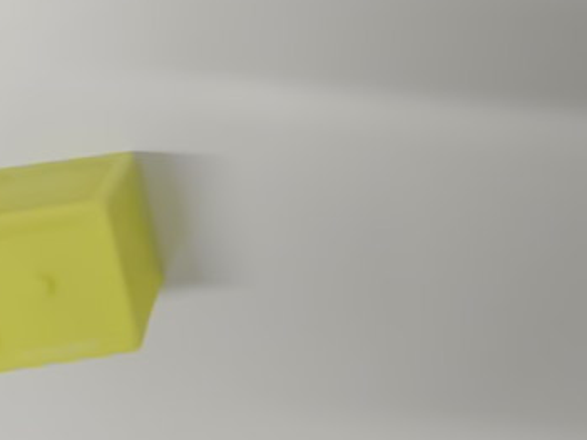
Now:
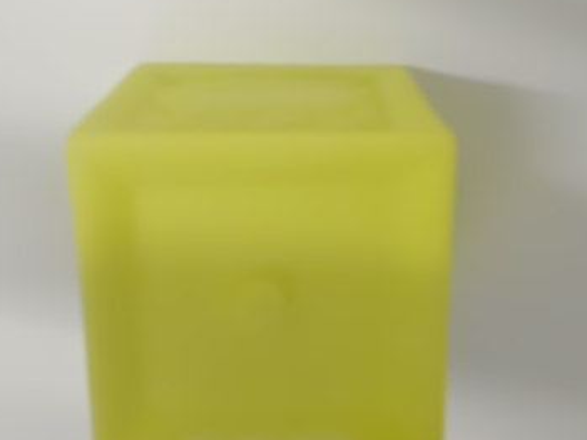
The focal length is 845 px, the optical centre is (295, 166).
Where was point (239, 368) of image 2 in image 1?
[36, 318]
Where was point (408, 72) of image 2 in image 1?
[130, 155]
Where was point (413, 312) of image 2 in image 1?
[108, 281]
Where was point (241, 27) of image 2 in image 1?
[39, 145]
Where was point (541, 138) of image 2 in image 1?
[209, 178]
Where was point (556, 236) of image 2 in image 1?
[232, 228]
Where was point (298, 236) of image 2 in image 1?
[48, 254]
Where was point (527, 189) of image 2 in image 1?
[210, 206]
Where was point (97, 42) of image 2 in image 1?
out of view
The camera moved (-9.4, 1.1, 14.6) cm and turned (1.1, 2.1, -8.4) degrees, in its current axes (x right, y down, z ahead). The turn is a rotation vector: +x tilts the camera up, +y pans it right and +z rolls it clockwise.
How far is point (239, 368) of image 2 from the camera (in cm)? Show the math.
Match in image 1: (36, 318)
Lens distortion: small
Corrected for the turn = (36, 318) rotated by (-1.1, -2.1, 8.4) degrees = (-20, 294)
Disparity in x = -20 - 239 = -259 px
Pixels from centre = -20 - 295 = -315 px
Depth = (focal length * move right - pixels from centre * move ahead) / disparity = (845 * (-9.4) - (-315) * 14.6) / (-259) = (-7943 - (-4599)) / (-259) = -3344 / (-259) = 12.9 cm
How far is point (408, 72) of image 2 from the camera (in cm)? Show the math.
Match in image 1: (130, 155)
Lens distortion: small
Corrected for the turn = (130, 155) rotated by (-1.1, -2.1, 8.4) degrees = (100, 145)
Disparity in x = 100 - 408 = -308 px
Pixels from centre = 100 - 295 = -195 px
Depth = (focal length * move right - pixels from centre * move ahead) / disparity = (845 * (-9.4) - (-195) * 14.6) / (-308) = (-7943 - (-2847)) / (-308) = -5096 / (-308) = 16.5 cm
